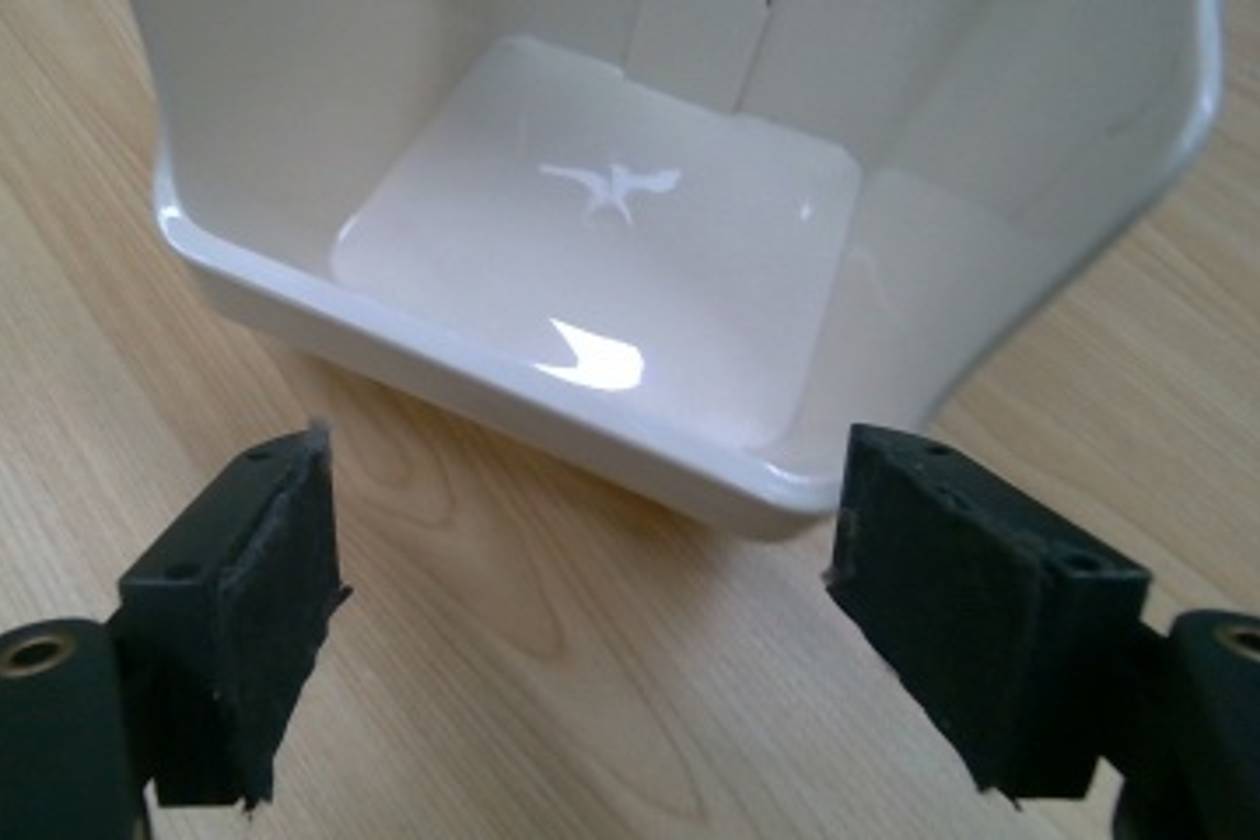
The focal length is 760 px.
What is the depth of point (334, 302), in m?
0.13
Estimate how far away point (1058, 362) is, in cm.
21.0
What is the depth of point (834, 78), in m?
0.21
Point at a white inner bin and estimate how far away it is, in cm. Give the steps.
Pixel: (600, 225)
Edge pixels: (399, 158), (821, 309)
Size in pixels = √((821 − 399)² + (309 − 158)²) = 448 px
Physical size ≈ 12.8 cm
Depth = focal length × physical size ÷ size in pixels = 760 × 12.8 ÷ 448 = 21.7 cm
